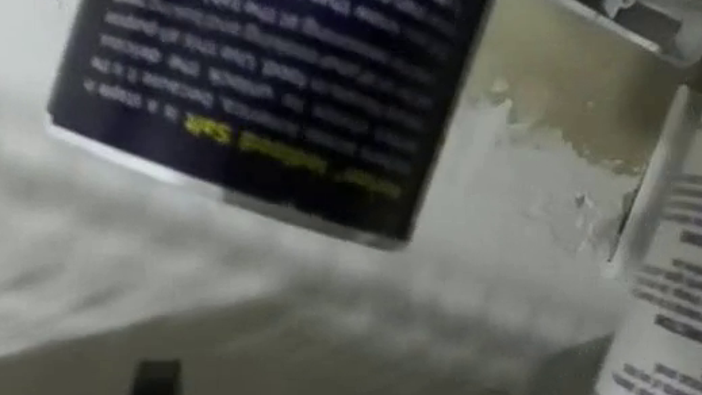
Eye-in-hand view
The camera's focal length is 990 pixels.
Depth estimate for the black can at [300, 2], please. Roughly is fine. around 180 millimeters
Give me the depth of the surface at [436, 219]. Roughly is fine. around 508 millimeters
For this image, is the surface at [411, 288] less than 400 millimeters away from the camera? nope
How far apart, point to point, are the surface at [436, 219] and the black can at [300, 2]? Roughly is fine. around 335 millimeters
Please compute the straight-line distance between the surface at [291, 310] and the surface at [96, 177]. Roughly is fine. around 118 millimeters
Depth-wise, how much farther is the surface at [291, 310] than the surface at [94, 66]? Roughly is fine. around 291 millimeters
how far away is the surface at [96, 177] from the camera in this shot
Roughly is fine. around 426 millimeters
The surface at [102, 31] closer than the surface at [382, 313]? yep
